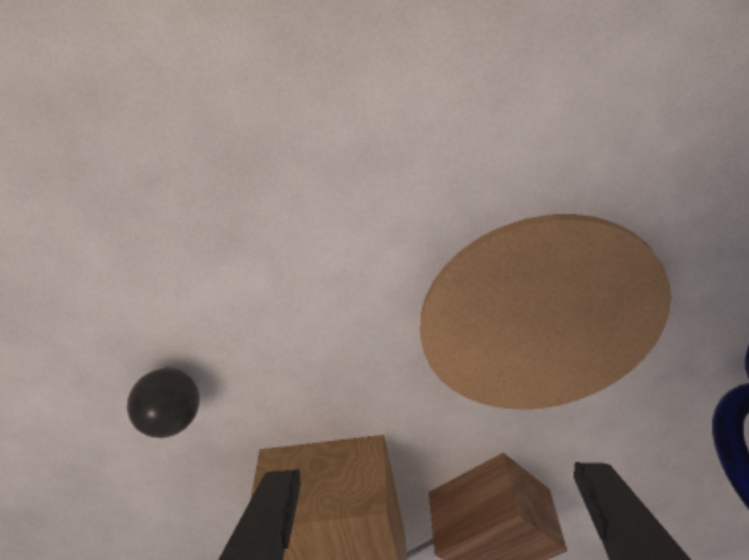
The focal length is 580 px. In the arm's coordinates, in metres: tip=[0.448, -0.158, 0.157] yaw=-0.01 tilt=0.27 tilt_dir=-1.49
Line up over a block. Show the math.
Block: pixel (342, 531)
Spot straight below the gripper: (412, 261)
Error right in the image ~ -0.031 m
Error up in the image ~ -0.104 m
Image right, in the arm's axes = (cos(yaw), sin(yaw)) = (cos(-0.01), sin(-0.01)) = (1.000, -0.010)
Image up, in the arm's axes = (-sin(yaw), cos(yaw)) = (0.010, 1.000)
Move = error right * image right + error up * image up = -0.031 * (1.000, -0.010) + (-0.104) * (0.010, 1.000) = (-0.032, -0.104) m
Goal = tip + move = (0.448, -0.158) + (-0.032, -0.104) = (0.416, -0.262) m
Length of the move = sqrt((-0.032)**2 + (-0.104)**2) = 0.109 m
Lined up before moving (within 0.02 m)? 0.109 >= 0.02, so no
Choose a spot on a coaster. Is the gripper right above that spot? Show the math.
Coaster: pixel (545, 311)
Spot straight below the gripper: (412, 261)
Error right in the image ~ 0.048 m
Error up in the image ~ -0.023 m
Image right, in the arm's axes = (cos(yaw), sin(yaw)) = (cos(-0.01), sin(-0.01)) = (1.000, -0.010)
Image up, in the arm's axes = (-sin(yaw), cos(yaw)) = (0.010, 1.000)
Move = error right * image right + error up * image up = 0.048 * (1.000, -0.010) + (-0.023) * (0.010, 1.000) = (0.048, -0.023) m
Goal = tip + move = (0.448, -0.158) + (0.048, -0.023) = (0.496, -0.181) m
Length of the move = sqrt(0.048**2 + (-0.023)**2) = 0.053 m
Lined up (within 0.02 m)? 0.053 >= 0.02, so no
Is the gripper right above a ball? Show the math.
Ball: pixel (163, 403)
Spot straight below the gripper: (412, 261)
Error right in the image ~ -0.092 m
Error up in the image ~ -0.043 m
Image right, in the arm's axes = (cos(yaw), sin(yaw)) = (cos(-0.01), sin(-0.01)) = (1.000, -0.010)
Image up, in the arm's axes = (-sin(yaw), cos(yaw)) = (0.010, 1.000)
Move = error right * image right + error up * image up = -0.092 * (1.000, -0.010) + (-0.043) * (0.010, 1.000) = (-0.092, -0.042) m
Goal = tip + move = (0.448, -0.158) + (-0.092, -0.042) = (0.356, -0.200) m
Length of the move = sqrt((-0.092)**2 + (-0.042)**2) = 0.101 m
Lined up (within 0.02 m)? 0.101 >= 0.02, so no
